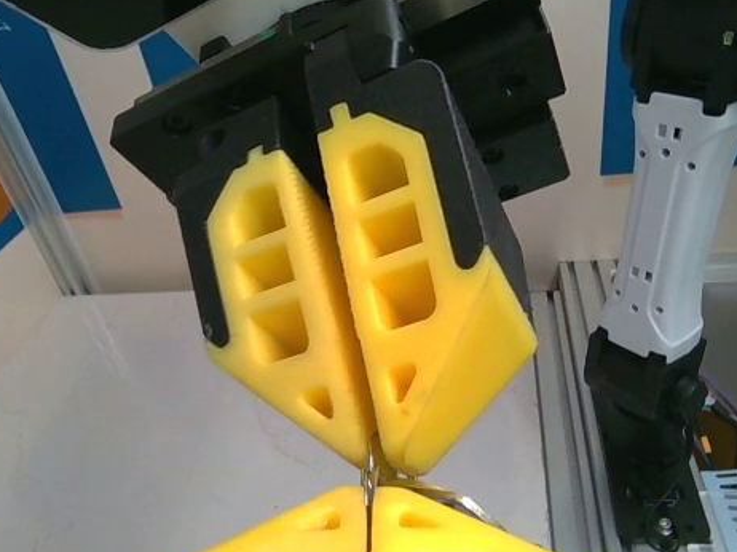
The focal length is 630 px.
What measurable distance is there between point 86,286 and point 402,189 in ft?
3.226

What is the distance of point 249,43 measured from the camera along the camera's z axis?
13.4cm

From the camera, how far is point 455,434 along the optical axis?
110 mm

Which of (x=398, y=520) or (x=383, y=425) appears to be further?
(x=383, y=425)

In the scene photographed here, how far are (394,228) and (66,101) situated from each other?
0.841 metres

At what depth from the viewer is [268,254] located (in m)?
0.117

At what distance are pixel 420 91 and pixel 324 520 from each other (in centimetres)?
7.3

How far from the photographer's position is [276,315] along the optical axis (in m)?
0.115

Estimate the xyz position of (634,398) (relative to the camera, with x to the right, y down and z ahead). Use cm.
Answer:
(20.8, 9.6, 49.1)

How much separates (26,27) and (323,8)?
31.20 inches

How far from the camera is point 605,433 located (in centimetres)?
57.5

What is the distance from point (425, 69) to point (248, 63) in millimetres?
41

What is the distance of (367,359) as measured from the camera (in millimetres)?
106

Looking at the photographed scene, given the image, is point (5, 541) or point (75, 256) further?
point (75, 256)

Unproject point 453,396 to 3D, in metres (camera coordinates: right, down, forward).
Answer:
(0.014, 0.020, 0.105)

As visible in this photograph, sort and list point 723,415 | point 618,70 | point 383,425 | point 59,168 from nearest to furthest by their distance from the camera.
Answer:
point 383,425
point 723,415
point 618,70
point 59,168

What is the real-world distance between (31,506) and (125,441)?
110mm

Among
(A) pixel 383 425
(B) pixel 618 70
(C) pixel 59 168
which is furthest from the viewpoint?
(C) pixel 59 168

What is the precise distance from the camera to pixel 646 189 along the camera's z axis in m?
0.430

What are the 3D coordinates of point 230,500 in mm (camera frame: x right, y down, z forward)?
(-135, 220, 607)

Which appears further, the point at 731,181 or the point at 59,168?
the point at 59,168

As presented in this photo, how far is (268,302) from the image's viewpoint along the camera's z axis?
11.4 cm

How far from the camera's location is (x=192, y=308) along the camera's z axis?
0.888 m
